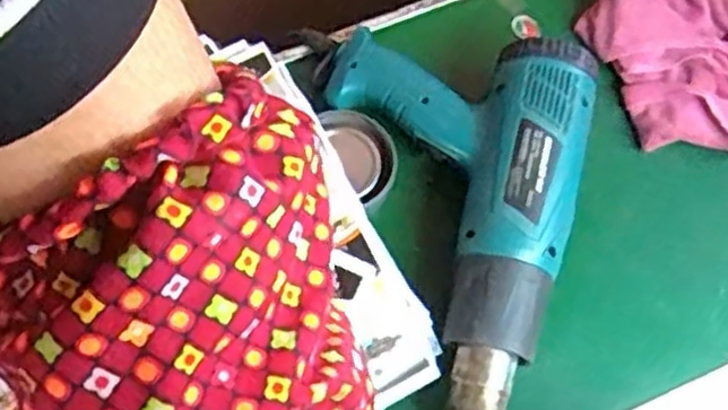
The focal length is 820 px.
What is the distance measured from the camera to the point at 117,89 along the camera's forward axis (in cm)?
20.5

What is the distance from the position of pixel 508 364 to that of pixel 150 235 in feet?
1.155

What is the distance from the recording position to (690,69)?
2.006 feet

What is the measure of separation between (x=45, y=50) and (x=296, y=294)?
10.2 centimetres

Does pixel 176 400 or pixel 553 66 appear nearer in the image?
pixel 176 400

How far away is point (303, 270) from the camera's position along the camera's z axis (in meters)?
0.255

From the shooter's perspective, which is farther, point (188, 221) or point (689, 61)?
point (689, 61)

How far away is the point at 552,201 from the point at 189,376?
14.20 inches

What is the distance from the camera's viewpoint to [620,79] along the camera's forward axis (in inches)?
24.55

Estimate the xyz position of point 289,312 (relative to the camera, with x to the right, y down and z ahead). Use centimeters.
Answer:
(-2.2, 3.2, 24.7)

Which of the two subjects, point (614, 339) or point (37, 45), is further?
point (614, 339)

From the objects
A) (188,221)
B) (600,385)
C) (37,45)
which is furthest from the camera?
(600,385)

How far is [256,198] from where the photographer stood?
21.3 cm

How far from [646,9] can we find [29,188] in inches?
20.53

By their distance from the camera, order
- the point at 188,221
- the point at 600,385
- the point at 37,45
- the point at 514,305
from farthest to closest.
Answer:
the point at 600,385 > the point at 514,305 > the point at 37,45 > the point at 188,221

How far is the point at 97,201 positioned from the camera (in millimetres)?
199

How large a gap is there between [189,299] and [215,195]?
0.029 meters

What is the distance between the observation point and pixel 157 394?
0.682 feet

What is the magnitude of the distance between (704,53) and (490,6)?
16.5cm

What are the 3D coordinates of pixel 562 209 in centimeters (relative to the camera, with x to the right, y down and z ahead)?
(12.8, 0.3, 53.4)

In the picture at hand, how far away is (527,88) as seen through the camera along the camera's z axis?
556 mm

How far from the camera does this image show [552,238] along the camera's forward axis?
52.5 cm

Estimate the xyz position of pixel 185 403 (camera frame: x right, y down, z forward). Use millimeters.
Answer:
(-47, 52, 214)
